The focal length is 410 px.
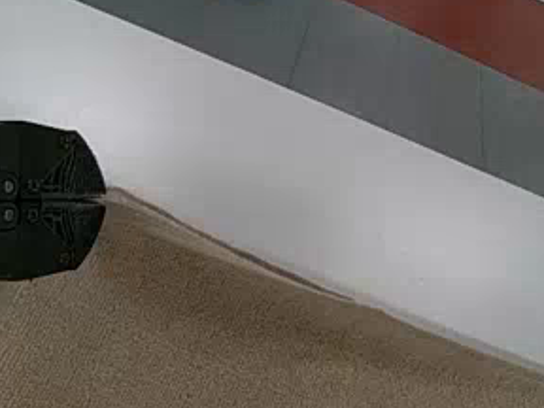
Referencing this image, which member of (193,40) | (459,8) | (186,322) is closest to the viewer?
(186,322)

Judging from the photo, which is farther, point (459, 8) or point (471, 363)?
point (459, 8)

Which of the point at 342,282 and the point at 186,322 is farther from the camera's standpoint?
the point at 342,282

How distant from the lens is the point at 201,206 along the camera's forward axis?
29.0 cm

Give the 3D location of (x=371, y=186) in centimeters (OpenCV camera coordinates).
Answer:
(8.2, -1.5, 34.8)

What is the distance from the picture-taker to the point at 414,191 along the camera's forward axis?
0.361m

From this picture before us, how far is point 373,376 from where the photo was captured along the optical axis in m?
0.268

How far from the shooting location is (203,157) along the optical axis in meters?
0.309

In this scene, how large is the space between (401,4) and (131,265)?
2140 millimetres

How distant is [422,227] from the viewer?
0.346 meters

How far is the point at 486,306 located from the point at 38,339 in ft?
1.035

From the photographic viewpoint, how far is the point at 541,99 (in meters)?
1.990

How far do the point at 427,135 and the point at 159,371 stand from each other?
5.210 feet

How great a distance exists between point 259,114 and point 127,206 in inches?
5.65

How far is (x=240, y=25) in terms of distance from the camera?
157.9 cm

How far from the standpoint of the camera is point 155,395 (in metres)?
0.224

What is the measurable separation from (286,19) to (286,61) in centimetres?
23.8

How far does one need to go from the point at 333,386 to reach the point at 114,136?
0.745ft

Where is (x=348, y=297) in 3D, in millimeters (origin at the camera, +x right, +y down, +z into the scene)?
(54, 66, 296)

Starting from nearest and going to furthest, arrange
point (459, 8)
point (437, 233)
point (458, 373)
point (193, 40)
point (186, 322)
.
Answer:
point (186, 322), point (458, 373), point (437, 233), point (193, 40), point (459, 8)

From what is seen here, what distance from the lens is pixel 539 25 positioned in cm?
231.8

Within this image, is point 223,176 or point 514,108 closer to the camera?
point 223,176

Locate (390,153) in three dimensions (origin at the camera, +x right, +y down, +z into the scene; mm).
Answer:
(104, -45, 371)
